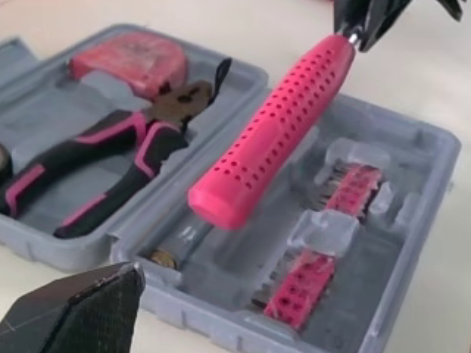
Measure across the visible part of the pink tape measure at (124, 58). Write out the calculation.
Real size ≈ 6.3 cm
Edge pixels: (89, 48), (186, 76)
Size in pixels = √((186 - 89)² + (76 - 48)²) = 101 px
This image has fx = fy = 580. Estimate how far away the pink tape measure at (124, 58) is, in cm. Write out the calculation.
Distance from the camera = focal length · real size / size in pixels = 580 · 6.3 / 101 = 36.2 cm
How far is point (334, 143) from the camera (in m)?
0.332
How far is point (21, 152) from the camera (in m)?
0.292
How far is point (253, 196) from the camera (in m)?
0.212
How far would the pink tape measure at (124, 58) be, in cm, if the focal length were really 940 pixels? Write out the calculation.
Distance from the camera = focal length · real size / size in pixels = 940 · 6.3 / 101 = 58.6 cm
